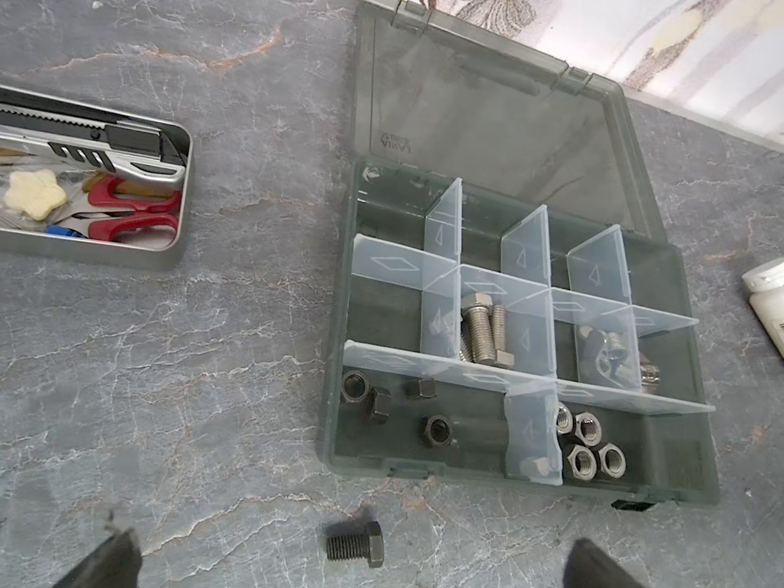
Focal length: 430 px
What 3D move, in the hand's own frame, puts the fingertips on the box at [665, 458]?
right by 9.9 inches / down by 6.3 inches / forward by 7.5 inches
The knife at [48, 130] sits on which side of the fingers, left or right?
left
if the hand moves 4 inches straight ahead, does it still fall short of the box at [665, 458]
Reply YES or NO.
YES
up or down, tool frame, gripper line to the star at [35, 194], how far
up by 1.3 inches
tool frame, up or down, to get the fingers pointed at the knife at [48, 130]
up
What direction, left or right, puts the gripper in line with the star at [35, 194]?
left
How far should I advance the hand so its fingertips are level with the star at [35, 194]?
roughly 7.6 inches
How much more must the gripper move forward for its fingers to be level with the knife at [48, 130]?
roughly 8.4 inches
